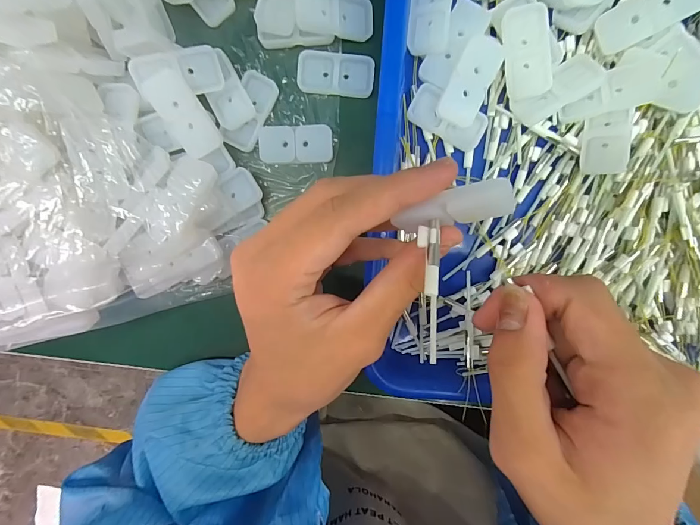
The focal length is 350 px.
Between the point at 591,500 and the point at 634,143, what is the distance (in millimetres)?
200

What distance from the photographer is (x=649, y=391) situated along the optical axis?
113 millimetres

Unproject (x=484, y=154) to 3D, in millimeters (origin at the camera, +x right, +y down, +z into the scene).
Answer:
(86, -69, 222)

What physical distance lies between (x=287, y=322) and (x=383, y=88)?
0.14m

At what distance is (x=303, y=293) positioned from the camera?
0.461ft

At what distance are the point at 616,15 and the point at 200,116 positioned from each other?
0.24m

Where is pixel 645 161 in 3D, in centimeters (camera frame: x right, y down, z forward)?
(17.4, -6.0, 20.4)

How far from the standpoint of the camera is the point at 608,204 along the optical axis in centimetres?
21.5

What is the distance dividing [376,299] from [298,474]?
168 mm

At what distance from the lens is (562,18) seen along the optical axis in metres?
0.21

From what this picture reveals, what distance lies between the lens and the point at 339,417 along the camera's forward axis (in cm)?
36.7

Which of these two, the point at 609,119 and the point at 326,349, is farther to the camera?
the point at 609,119

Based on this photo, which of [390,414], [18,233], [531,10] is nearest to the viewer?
[18,233]

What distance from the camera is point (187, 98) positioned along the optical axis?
0.646 ft

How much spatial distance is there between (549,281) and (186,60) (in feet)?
0.71

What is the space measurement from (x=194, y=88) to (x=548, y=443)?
24.6 cm

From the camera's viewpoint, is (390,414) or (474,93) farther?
(390,414)

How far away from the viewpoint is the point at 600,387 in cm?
12.0

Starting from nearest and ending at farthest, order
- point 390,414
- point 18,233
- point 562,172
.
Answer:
point 18,233 < point 562,172 < point 390,414

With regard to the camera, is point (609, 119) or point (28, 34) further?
point (609, 119)

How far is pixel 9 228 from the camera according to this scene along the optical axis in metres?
0.16

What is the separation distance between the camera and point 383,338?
0.496 feet

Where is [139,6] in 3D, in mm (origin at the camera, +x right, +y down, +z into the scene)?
(-116, -141, 191)
